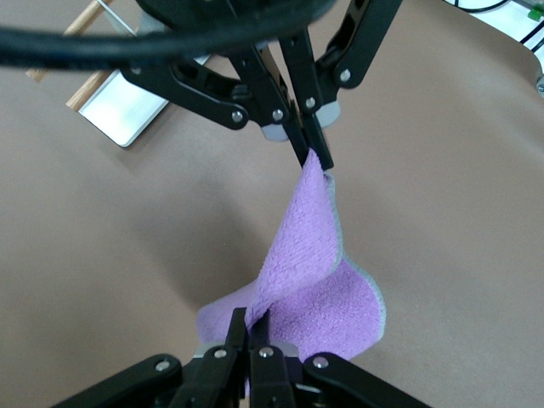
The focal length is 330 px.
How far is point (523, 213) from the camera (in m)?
0.423
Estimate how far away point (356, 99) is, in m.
0.476
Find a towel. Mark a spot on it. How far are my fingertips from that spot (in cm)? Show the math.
Where the fingertips would meet: at (252, 325), depth ≈ 16.4 cm
Towel: at (314, 272), depth ≈ 14.9 cm
Forward = object depth - fingertip depth = 14.9 - 16.4 = -1.5 cm
Right of the fingertips ≈ 2.9 cm
Down from the fingertips ≈ -2.9 cm
Total distance = √(forward² + right² + down²) = √((-1.5)² + 2.9² + (-2.9)²) = 4.4 cm
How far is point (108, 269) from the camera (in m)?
0.453
